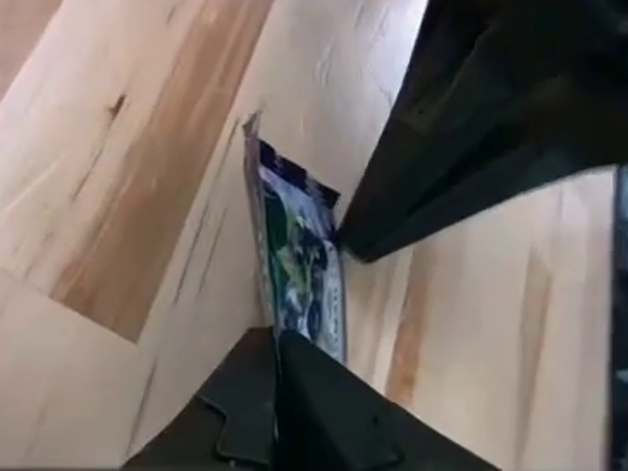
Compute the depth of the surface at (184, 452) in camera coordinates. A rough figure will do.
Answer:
6 centimetres
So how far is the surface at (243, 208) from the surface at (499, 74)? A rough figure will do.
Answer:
7 centimetres
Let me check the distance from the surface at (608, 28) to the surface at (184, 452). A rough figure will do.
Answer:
12 centimetres
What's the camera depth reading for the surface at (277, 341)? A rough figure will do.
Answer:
10 centimetres
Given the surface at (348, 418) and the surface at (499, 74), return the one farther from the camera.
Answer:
the surface at (499, 74)
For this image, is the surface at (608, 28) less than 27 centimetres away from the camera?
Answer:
yes
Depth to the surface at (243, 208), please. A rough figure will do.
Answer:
14 centimetres
